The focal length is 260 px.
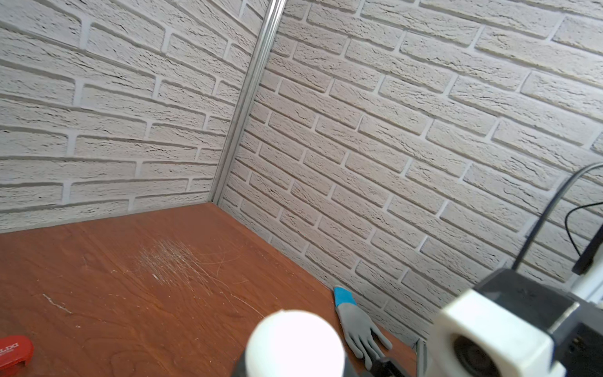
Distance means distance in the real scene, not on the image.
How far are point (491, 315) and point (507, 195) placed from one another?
2.009 ft

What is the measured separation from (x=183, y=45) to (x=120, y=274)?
0.47 meters

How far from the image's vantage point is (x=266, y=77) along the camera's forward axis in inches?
32.13

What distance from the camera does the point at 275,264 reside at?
2.284 feet

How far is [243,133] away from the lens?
0.86 metres

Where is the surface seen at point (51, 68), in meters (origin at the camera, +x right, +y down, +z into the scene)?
(-0.410, -0.183, 0.434)

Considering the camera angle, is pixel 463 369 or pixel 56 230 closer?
pixel 463 369

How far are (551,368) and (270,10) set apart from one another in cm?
87.4

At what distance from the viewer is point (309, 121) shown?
2.506ft

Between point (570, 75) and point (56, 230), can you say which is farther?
point (570, 75)

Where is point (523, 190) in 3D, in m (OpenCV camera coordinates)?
(0.467, 0.005, 0.573)

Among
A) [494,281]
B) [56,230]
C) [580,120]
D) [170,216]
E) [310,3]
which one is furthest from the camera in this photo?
[310,3]

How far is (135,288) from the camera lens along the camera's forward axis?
17.34 inches

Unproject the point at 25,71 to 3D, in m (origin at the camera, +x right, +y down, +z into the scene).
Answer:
(-0.429, -0.169, 0.409)

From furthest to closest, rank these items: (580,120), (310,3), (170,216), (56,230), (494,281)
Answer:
(310,3)
(170,216)
(580,120)
(56,230)
(494,281)

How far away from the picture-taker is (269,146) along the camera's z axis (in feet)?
2.72

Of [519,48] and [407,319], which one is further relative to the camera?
[407,319]

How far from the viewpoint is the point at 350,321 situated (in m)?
0.59

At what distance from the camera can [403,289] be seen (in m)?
0.69

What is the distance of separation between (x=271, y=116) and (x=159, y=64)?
0.32 meters

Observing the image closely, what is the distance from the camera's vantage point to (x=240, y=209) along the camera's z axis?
2.919 feet

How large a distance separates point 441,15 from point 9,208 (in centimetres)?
92.1

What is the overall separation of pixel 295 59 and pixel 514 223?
661mm
